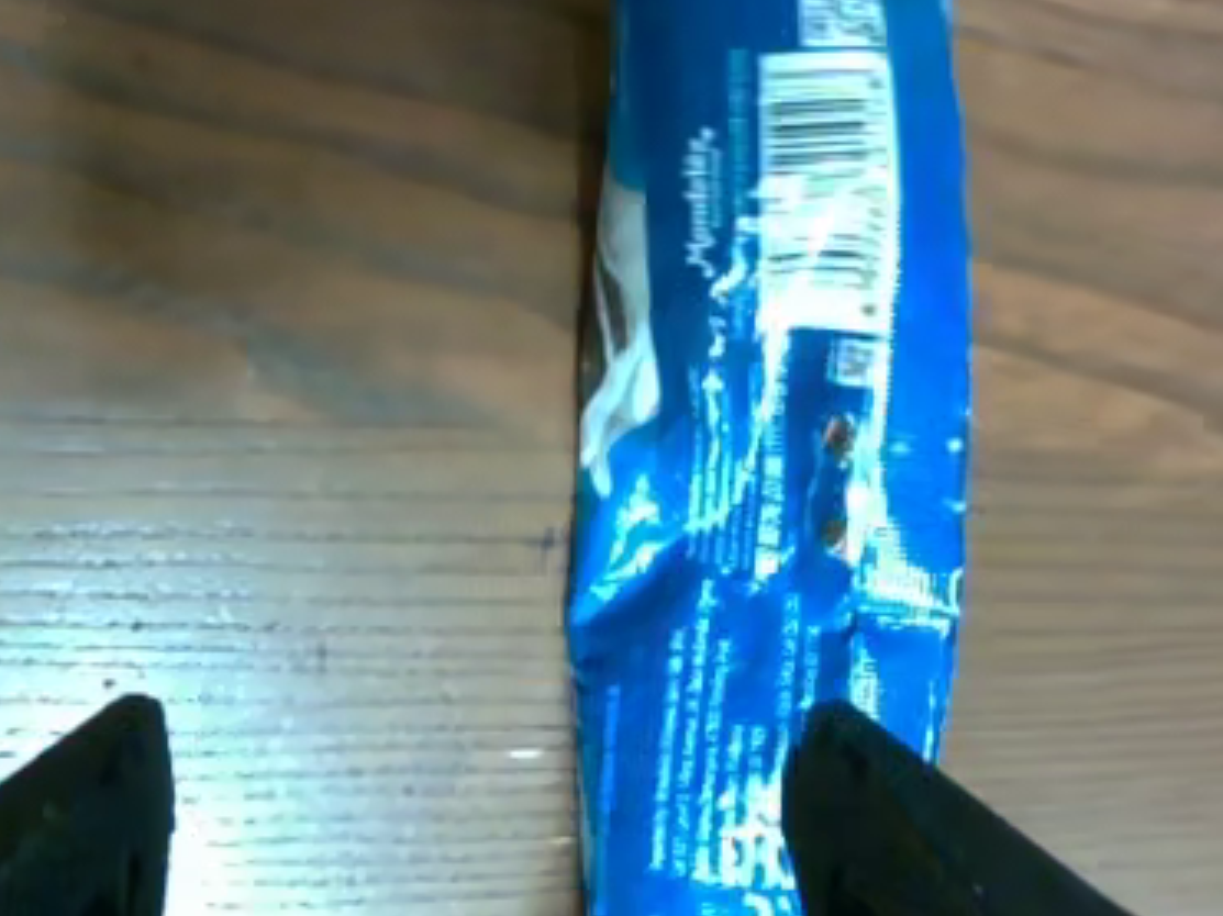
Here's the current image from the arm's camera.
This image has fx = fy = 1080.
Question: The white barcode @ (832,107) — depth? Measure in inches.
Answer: 5.1 inches, roughly.

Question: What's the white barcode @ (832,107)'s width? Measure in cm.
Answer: 1.8 centimetres

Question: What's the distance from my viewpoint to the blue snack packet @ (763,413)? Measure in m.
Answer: Estimated at 0.138 metres.

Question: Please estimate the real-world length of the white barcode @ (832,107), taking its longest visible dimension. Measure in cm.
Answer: That's around 3.4 centimetres.

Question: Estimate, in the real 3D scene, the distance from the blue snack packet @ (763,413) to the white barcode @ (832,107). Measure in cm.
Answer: It's about 3.9 centimetres.

